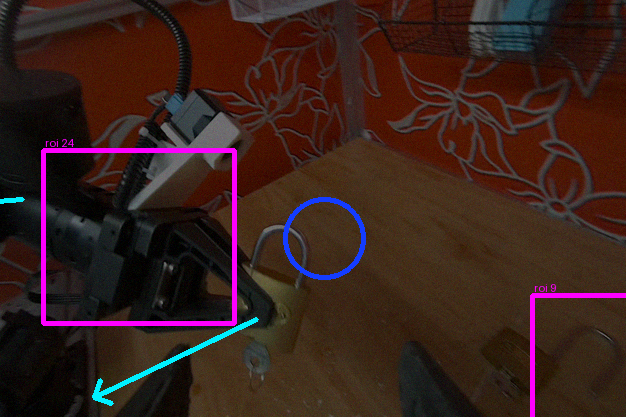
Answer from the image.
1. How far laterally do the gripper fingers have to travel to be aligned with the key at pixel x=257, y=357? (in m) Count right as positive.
-0.023
